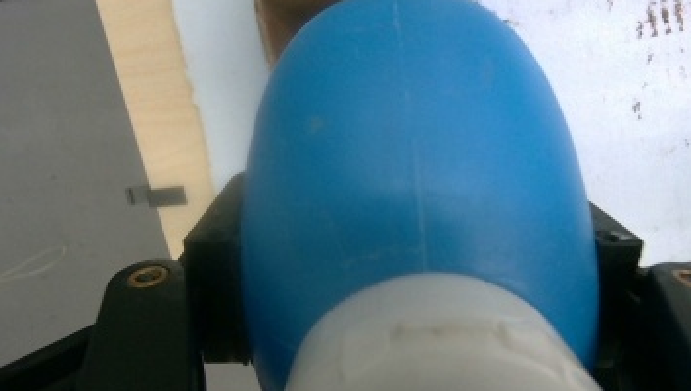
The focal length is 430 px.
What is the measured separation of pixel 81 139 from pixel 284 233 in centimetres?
130.6

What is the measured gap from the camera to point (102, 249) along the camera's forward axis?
4.058ft

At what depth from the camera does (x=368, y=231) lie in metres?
0.062

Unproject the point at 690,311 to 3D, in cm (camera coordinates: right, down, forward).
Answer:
(4.9, 1.7, 6.0)

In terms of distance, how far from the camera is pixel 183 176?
0.464 meters

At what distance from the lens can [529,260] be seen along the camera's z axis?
6.3 centimetres

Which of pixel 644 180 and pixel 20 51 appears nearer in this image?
pixel 644 180

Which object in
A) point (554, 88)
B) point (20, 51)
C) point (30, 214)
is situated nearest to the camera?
point (554, 88)

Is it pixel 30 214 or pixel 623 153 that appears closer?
pixel 623 153

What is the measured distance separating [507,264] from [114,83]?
1.252 meters

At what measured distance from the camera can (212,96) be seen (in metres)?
0.426

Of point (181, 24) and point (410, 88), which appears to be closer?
point (410, 88)

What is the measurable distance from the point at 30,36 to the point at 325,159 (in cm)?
137.2

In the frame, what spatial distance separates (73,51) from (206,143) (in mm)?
912

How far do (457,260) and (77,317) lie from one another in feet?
5.069

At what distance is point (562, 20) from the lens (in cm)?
37.0

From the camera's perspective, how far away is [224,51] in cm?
41.3

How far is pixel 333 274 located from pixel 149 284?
0.031 meters

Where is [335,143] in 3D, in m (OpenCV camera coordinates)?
(-0.002, -0.008, 0.067)

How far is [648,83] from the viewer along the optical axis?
377 mm

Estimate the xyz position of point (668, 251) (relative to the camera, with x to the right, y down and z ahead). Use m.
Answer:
(0.322, 0.056, 0.418)

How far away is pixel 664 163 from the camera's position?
395mm

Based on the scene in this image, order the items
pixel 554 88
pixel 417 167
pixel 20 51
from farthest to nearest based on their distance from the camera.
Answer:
pixel 20 51 > pixel 554 88 > pixel 417 167
